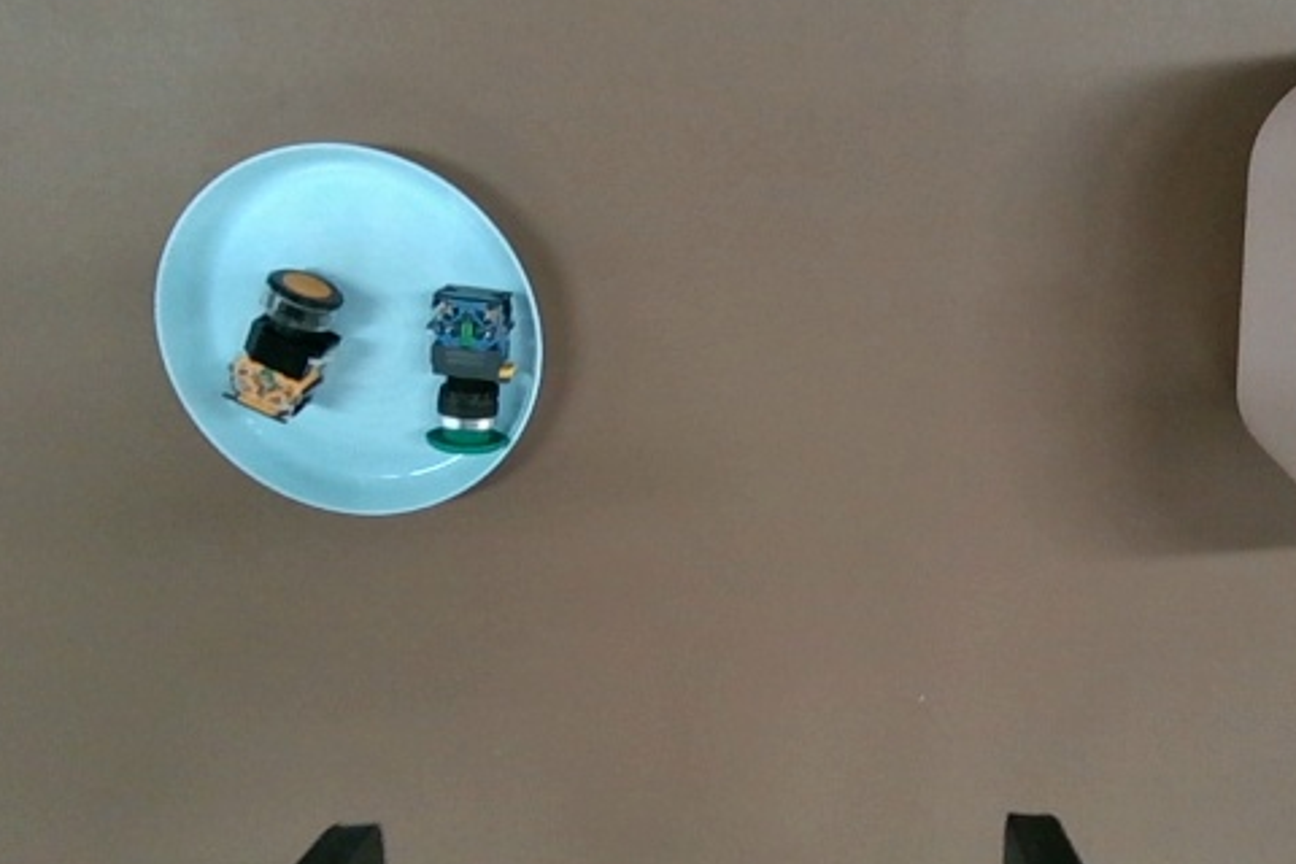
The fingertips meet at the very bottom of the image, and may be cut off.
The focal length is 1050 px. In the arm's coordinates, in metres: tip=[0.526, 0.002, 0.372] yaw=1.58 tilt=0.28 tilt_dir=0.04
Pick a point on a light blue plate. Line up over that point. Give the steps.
Light blue plate: at (355, 214)
Going straight down, the gripper lands at: (735, 295)
Offset right in the image: about -0.181 m
Offset up in the image: about 0.046 m
Image right, in the arm's axes = (cos(yaw), sin(yaw)) = (cos(1.58), sin(1.58)) = (-0.009, 1.000)
Image up, in the arm's axes = (-sin(yaw), cos(yaw)) = (-1.000, -0.009)
Move = offset right * image right + offset up * image up = -0.181 * (-0.009, 1.000) + 0.046 * (-1.000, -0.009) = (-0.044, -0.181) m
New position = tip + move = (0.526, 0.002) + (-0.044, -0.181) = (0.482, -0.179) m
Distance to move = sqrt((-0.044)^2 + (-0.181)^2) = 0.186 m
Lined up already (within 0.02 m)? 0.186 >= 0.02, so no
